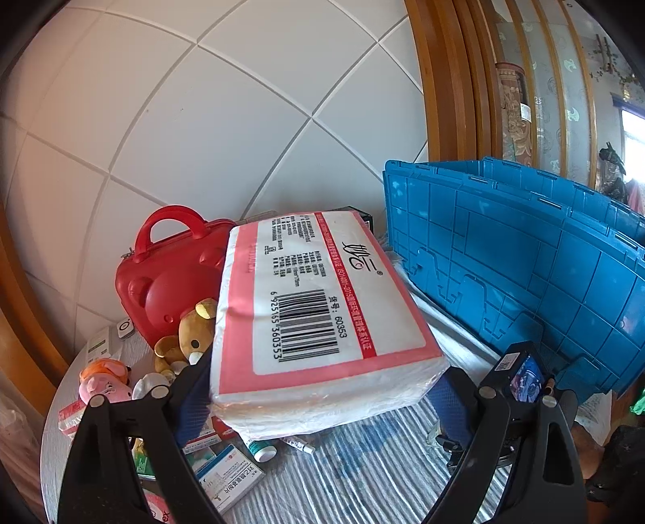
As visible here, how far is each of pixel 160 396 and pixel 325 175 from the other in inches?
29.19

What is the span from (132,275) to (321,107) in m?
0.655

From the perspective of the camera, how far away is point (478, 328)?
0.362m

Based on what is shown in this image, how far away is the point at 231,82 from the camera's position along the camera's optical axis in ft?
1.573

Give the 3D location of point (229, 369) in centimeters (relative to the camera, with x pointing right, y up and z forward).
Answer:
(-3.2, -3.4, 7.9)

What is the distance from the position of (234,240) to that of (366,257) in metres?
0.076

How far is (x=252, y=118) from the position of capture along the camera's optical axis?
1.819 ft

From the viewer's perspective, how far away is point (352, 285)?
104 mm

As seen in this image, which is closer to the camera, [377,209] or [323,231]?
[323,231]

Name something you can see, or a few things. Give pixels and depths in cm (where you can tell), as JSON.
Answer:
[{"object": "pink plush", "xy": [107, 383]}, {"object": "blue plastic crate", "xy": [524, 258], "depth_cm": 23.6}]

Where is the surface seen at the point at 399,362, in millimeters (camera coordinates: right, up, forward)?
(27, -30, 78)

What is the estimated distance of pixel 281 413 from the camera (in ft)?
0.248

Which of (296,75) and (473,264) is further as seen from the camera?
(296,75)

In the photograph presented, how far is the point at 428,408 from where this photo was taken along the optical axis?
318 millimetres

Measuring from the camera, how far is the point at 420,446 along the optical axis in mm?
268

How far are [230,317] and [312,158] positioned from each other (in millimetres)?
682

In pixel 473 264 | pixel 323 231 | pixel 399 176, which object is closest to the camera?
pixel 323 231

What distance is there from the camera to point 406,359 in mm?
78
